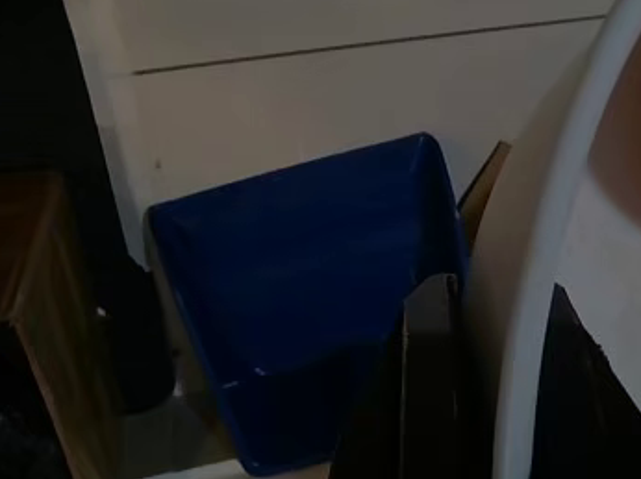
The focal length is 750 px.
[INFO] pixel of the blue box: (297, 278)
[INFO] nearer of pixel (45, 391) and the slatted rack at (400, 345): Slatted rack not found.
